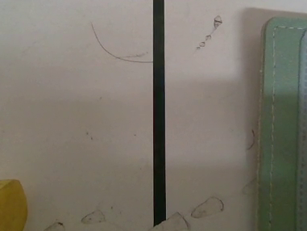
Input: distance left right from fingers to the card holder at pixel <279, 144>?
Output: 31 millimetres right
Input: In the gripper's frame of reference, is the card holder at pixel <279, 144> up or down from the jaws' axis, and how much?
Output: 10 millimetres up
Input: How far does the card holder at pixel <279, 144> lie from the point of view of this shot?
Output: 101 millimetres
